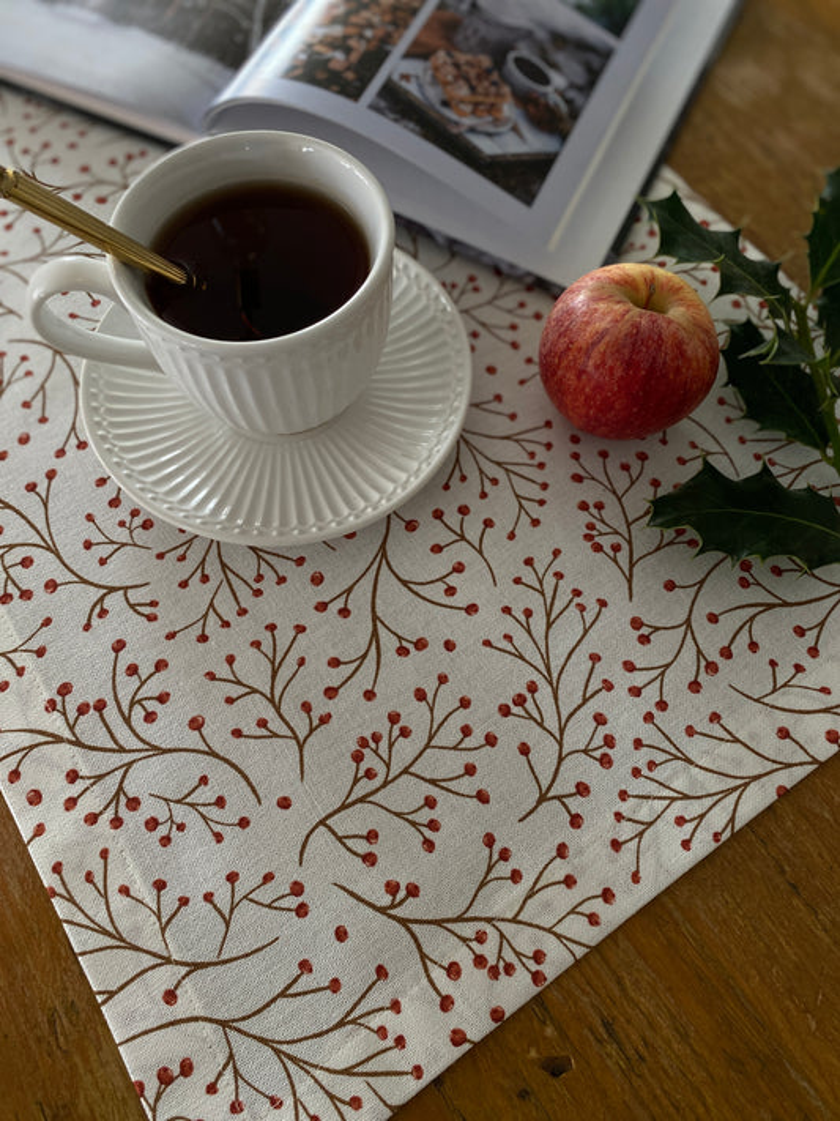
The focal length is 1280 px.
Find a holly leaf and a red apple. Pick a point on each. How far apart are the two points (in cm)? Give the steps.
Holly leaf: pixel (716, 253), depth ≈ 49.8 cm
Red apple: pixel (628, 350), depth ≈ 47.7 cm
Gap across the image ≈ 5.6 cm
Depth gap = 49.8 − 47.7 = 2.1 cm
Distance = √(gap across the image² + depth gap²) = √(5.6² + 2.1²) = 6.0 cm
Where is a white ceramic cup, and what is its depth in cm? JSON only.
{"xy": [256, 364], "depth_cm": 43.1}
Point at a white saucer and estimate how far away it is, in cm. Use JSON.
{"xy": [298, 462], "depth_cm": 48.8}
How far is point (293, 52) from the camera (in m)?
0.550
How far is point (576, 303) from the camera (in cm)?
49.3
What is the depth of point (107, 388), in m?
0.502
